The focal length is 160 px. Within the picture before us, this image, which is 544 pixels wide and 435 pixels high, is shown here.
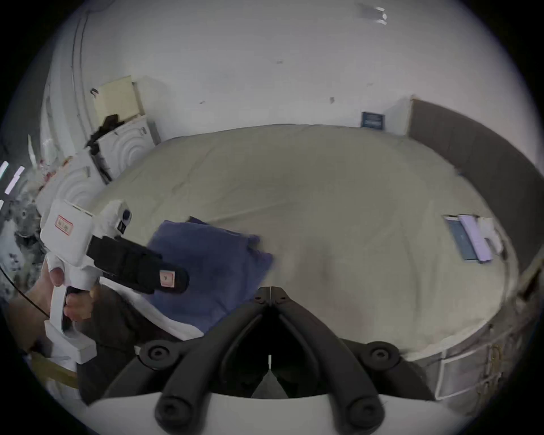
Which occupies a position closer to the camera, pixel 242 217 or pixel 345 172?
pixel 242 217

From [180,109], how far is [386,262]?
1.67 m

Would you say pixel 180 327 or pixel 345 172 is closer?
pixel 180 327

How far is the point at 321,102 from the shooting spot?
874 mm

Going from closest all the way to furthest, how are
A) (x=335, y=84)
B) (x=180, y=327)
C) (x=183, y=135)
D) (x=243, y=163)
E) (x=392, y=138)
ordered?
(x=180, y=327) < (x=243, y=163) < (x=392, y=138) < (x=335, y=84) < (x=183, y=135)

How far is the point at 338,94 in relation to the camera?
80.8cm

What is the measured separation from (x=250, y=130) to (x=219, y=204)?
2.487 ft

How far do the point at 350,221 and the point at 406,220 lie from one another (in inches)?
5.44

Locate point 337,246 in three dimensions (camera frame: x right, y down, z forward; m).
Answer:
(0.111, 0.048, 0.258)

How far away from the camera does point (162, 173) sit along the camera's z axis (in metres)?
0.60

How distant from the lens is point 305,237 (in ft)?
0.92

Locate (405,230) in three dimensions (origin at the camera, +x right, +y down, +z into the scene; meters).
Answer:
(0.269, 0.026, 0.253)

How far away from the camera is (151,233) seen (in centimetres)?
33.1

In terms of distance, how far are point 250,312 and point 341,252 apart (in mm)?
213

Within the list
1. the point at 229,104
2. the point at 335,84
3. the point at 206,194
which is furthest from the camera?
the point at 229,104

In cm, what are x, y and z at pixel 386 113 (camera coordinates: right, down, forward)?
(79.6, -72.9, 78.1)

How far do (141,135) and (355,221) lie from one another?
5.290ft

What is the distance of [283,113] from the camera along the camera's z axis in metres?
0.99

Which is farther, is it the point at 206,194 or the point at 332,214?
the point at 206,194

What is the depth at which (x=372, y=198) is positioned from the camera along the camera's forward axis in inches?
12.96

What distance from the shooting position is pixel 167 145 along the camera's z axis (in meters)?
1.03

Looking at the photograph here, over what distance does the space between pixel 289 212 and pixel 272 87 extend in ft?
3.41

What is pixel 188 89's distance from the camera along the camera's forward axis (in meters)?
0.93
